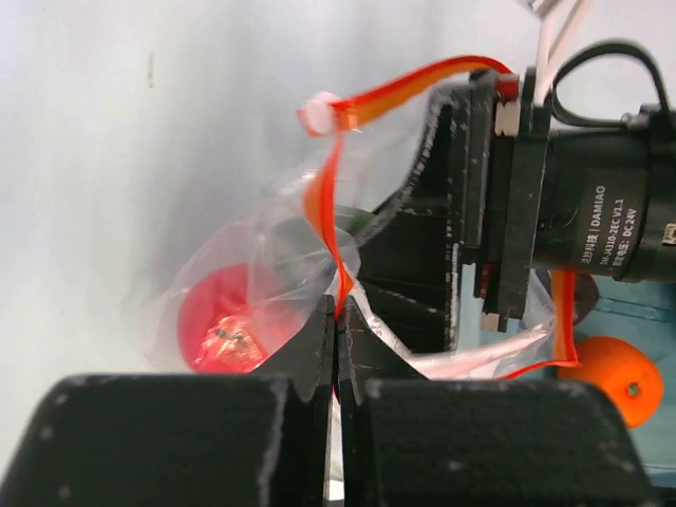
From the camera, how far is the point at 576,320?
0.301 metres

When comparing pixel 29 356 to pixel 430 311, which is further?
pixel 29 356

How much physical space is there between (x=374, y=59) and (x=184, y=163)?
0.547 feet

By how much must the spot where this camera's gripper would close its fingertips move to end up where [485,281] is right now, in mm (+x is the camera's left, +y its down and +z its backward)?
(-53, -8, -2)

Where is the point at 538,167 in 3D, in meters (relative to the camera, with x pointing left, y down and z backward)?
(-0.062, -0.029, -0.131)

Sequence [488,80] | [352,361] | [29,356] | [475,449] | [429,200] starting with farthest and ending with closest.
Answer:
1. [29,356]
2. [429,200]
3. [488,80]
4. [352,361]
5. [475,449]

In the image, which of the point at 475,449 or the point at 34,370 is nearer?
the point at 475,449

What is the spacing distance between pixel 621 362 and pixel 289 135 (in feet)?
1.003

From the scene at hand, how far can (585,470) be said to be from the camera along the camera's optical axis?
1.12 inches

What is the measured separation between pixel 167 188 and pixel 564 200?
0.808 feet

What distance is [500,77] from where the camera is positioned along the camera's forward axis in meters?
0.130

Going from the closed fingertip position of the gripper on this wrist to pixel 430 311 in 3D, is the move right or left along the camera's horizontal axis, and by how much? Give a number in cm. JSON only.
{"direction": "right", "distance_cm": 3.5}

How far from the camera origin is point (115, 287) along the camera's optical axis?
10.70 inches

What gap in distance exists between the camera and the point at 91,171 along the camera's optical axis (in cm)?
26.8

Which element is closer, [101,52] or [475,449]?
[475,449]

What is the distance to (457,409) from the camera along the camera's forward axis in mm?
31

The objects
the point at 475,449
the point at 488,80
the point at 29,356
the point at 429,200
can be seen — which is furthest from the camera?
the point at 29,356

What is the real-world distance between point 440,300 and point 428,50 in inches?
9.95

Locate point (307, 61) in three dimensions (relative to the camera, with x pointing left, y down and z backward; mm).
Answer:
(31, -147, -305)

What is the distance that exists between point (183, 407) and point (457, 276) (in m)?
0.137

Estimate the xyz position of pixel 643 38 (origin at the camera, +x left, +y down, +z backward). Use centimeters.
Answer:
(-28.5, -21.0, -38.7)

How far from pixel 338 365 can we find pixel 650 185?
4.93 inches

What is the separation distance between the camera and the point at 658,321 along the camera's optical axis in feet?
1.246

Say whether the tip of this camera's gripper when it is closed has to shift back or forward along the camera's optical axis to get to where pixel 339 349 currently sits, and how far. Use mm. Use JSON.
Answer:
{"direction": "back", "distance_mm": 53}

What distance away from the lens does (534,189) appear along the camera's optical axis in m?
0.133

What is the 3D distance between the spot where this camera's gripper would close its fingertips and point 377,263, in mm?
28

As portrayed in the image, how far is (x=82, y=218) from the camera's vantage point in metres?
0.267
